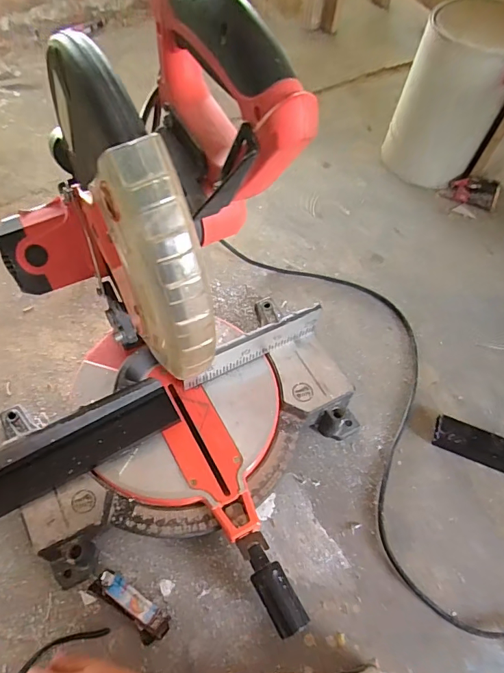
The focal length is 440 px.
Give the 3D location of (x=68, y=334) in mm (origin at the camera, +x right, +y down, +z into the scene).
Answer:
(-289, -1, 677)

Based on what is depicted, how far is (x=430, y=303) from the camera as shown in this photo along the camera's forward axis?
30.22 inches

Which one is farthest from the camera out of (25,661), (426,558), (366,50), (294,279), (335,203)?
(366,50)

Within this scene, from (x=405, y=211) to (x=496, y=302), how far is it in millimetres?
238

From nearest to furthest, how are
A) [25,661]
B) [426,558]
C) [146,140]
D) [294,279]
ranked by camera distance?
[146,140], [25,661], [426,558], [294,279]

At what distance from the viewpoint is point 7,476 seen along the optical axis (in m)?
0.47

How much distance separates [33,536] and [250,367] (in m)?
0.33

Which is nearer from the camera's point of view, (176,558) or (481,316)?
(176,558)

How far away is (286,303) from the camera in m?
0.74

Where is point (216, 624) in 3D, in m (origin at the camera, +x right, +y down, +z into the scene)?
(-0.043, 0.344, 0.483)

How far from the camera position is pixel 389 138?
3.030 ft

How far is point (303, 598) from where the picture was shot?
0.51m

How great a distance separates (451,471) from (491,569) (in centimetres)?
12.8

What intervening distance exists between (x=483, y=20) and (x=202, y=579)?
949mm

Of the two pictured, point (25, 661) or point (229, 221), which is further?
point (25, 661)

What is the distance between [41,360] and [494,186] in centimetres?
86.8

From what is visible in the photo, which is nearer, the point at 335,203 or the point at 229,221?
the point at 229,221

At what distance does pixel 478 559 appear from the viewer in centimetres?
54.8

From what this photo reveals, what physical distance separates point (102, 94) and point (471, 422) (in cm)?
62.4

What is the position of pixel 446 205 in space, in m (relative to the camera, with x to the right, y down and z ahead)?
(0.370, -0.245, 0.892)

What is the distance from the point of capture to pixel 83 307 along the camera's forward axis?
703 mm

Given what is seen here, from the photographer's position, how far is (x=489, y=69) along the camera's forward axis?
0.72 m

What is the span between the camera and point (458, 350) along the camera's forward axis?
2.349 ft
